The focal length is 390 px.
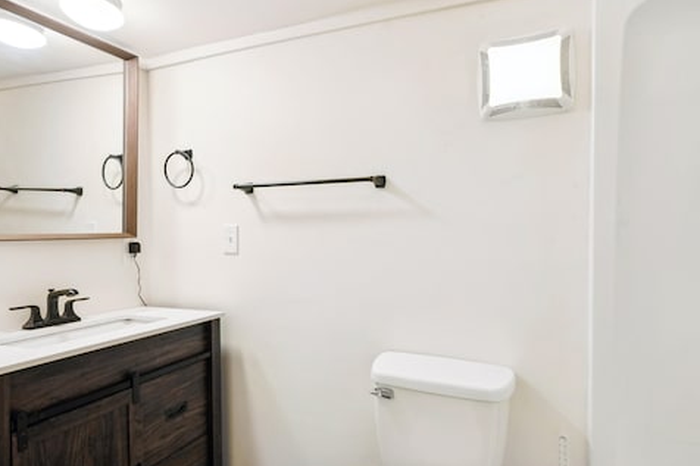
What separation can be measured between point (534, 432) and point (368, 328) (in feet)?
2.22

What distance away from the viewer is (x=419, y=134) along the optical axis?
141 centimetres

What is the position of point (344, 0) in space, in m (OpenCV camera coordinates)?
(-0.01, -0.87, 1.46)

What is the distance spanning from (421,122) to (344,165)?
0.35 meters

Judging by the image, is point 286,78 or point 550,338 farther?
point 286,78

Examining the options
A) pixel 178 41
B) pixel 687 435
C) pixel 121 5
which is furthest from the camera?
pixel 178 41

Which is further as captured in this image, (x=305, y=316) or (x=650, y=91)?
(x=305, y=316)

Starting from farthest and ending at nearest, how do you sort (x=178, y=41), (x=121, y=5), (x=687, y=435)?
(x=178, y=41) > (x=121, y=5) > (x=687, y=435)

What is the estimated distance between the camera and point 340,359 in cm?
156

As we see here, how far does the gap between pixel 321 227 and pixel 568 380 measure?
1048 millimetres

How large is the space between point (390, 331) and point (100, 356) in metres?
0.95

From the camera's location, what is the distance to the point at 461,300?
135 cm

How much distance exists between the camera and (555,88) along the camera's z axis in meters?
1.16

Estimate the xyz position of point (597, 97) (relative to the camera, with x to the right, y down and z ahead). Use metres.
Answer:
(0.73, -0.40, 1.06)

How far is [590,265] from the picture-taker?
1118 millimetres

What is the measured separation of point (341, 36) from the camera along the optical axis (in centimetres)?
156

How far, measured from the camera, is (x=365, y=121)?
1.51 m

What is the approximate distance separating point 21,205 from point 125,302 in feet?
1.92

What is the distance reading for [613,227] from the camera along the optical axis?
3.45ft

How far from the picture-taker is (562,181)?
3.92 feet

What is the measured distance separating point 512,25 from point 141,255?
1925 millimetres

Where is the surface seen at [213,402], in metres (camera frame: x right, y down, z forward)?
(-0.56, 0.71, 1.71)

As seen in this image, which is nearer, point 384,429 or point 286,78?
point 384,429
